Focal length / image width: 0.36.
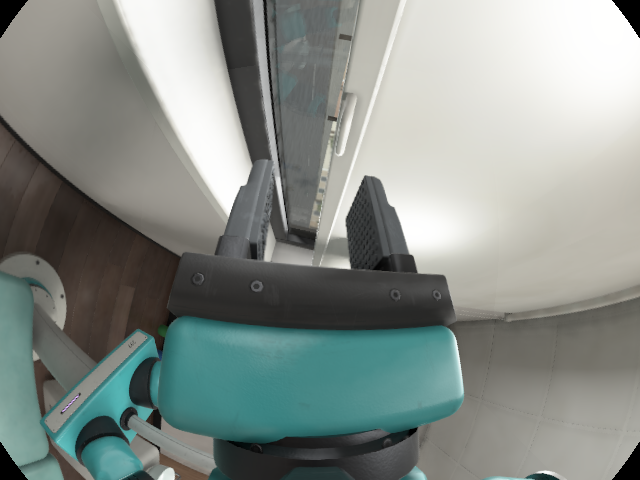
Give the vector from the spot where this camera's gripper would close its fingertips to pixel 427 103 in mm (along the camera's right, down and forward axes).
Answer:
(87, -79, 12)

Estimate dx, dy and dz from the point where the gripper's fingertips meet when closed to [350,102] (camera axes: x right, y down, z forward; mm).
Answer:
(25, -71, 13)

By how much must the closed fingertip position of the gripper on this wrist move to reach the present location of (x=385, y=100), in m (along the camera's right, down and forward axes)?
(0.055, -0.083, 0.022)

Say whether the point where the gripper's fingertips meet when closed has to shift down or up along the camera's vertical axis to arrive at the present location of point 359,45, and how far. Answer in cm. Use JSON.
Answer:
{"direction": "up", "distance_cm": 9.6}

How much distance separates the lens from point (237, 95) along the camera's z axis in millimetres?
279

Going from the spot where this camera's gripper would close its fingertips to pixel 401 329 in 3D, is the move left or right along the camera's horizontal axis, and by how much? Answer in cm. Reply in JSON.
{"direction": "right", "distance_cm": 2.9}

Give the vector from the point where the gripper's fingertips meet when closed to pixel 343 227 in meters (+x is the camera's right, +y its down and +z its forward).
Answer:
(0.045, 0.005, 0.271)

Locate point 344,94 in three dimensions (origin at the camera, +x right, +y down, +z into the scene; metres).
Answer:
(0.019, -0.110, 0.148)

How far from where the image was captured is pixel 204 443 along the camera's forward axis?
1.380 metres

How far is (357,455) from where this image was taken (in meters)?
0.035

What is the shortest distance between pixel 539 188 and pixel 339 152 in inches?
9.11

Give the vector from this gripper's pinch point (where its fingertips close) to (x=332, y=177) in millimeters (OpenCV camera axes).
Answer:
(18, -45, 126)

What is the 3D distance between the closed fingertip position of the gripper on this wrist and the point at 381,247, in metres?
0.057

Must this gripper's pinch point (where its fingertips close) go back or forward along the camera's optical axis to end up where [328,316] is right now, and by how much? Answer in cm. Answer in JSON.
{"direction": "back", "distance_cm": 6.7}

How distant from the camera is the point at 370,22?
0.290 feet

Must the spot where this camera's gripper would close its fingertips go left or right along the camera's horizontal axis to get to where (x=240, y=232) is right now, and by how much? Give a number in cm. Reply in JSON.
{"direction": "left", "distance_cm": 2.5}

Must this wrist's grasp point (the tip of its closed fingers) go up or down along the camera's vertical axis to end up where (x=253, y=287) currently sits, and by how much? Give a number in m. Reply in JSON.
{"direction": "down", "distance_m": 0.040}

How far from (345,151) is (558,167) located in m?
0.230

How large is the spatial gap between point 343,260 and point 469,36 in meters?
0.548

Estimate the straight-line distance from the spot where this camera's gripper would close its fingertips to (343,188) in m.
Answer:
0.150
